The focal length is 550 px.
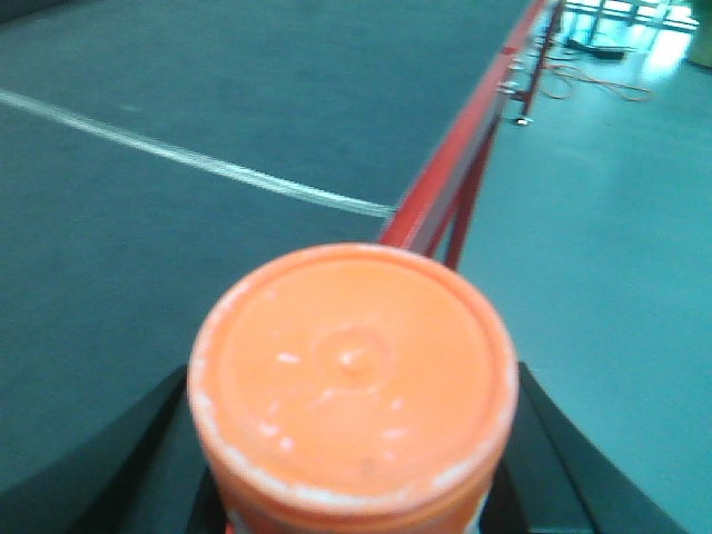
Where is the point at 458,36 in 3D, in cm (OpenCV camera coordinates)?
(24.9, -44.6, 119.3)

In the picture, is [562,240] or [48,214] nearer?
[48,214]

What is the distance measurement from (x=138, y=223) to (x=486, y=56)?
0.795m

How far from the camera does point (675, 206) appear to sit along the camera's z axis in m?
2.082

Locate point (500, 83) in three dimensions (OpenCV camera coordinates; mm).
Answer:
(302, -307, 1066)

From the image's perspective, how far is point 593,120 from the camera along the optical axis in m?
2.567

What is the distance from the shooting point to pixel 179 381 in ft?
0.351

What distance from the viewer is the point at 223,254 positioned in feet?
1.960

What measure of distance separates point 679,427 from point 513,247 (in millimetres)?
683

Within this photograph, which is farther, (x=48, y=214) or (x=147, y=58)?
(x=147, y=58)

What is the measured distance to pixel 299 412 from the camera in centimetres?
8.3

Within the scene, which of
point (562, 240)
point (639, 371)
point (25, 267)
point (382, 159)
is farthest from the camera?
point (562, 240)

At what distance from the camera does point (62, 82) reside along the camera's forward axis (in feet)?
2.872

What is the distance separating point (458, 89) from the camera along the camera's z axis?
3.209 feet

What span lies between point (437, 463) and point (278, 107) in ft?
2.784

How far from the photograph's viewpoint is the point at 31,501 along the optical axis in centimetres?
7.0

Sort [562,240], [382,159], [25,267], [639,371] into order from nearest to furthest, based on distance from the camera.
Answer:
[25,267]
[382,159]
[639,371]
[562,240]

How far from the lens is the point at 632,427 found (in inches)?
52.79

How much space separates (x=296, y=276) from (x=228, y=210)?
1.903 ft

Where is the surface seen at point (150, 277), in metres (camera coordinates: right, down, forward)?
(-0.187, 0.033, 0.538)

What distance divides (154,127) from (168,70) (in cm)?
20.9

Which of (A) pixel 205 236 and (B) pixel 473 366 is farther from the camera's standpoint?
(A) pixel 205 236

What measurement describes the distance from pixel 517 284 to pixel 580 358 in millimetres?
287
